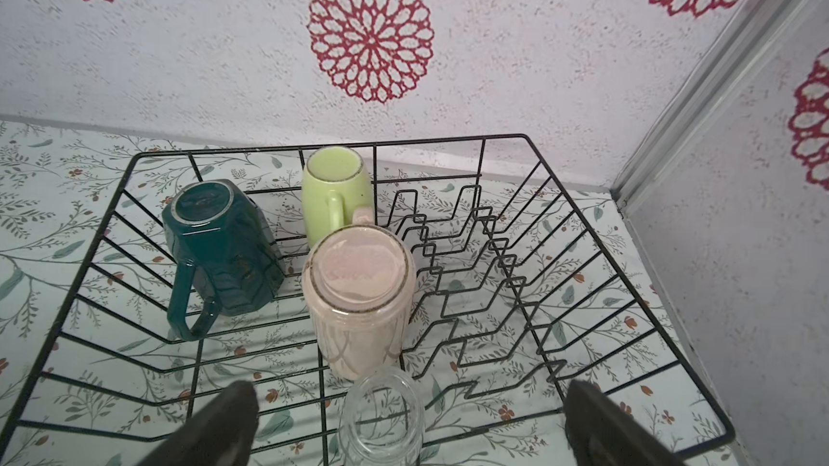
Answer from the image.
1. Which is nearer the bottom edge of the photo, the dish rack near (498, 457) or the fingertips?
The dish rack near (498, 457)
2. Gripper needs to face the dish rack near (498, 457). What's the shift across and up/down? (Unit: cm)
Right by 8.1 cm, down by 23.3 cm
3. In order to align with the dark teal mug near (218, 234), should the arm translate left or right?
Left
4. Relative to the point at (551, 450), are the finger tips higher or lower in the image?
Higher
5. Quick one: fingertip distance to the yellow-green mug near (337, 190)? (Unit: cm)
Approximately 24.1 cm
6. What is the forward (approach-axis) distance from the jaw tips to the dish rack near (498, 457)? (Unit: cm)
Approximately 11.0 cm
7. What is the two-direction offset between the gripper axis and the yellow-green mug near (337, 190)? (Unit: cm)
Left by 7.0 cm, down by 3.2 cm
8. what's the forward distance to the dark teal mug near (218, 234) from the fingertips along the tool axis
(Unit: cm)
Approximately 16.8 cm
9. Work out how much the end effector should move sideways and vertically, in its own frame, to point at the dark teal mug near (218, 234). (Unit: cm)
Left by 15.5 cm, down by 4.3 cm
